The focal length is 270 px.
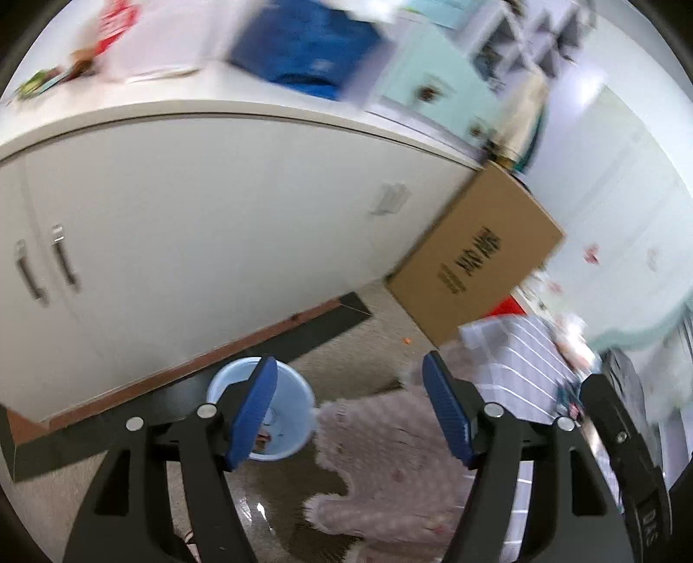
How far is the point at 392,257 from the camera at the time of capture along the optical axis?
1151mm

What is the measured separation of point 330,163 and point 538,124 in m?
1.20

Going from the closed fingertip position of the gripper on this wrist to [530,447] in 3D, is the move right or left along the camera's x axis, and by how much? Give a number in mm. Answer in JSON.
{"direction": "right", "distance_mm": 57}

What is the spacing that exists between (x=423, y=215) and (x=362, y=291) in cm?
49.6

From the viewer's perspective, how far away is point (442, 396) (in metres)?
0.09

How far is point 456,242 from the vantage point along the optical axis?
108.1 centimetres

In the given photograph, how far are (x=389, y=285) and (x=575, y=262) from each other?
4.079 feet

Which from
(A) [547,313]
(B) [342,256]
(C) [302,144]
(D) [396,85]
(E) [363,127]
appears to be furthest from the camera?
(A) [547,313]

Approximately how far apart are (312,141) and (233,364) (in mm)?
498

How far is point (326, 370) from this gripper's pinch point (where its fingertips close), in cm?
87.8

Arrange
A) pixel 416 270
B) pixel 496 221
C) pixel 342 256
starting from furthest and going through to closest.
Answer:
pixel 416 270, pixel 496 221, pixel 342 256

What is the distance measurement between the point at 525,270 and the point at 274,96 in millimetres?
1043

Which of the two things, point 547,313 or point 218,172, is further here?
point 547,313

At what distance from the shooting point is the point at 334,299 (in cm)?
118.8

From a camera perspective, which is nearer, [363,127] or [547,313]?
[363,127]

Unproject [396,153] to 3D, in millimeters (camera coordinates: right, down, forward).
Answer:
(110, -312, 548)

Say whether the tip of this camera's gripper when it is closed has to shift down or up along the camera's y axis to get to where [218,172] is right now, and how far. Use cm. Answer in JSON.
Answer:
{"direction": "up", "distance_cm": 19.8}

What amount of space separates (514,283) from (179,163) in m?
1.15

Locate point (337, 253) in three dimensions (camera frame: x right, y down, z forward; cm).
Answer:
(-3.5, -10.7, 78.0)

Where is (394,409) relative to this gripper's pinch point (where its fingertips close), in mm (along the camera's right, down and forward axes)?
(64, 134, 216)

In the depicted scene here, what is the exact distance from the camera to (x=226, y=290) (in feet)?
1.83

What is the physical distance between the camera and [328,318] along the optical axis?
3.663ft

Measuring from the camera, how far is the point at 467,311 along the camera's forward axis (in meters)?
1.14

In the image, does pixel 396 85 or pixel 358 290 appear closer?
pixel 396 85

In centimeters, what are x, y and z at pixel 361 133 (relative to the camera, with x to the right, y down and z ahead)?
(2.3, -28.6, 42.8)

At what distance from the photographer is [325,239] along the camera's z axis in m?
0.67

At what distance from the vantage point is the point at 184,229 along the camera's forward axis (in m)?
0.35
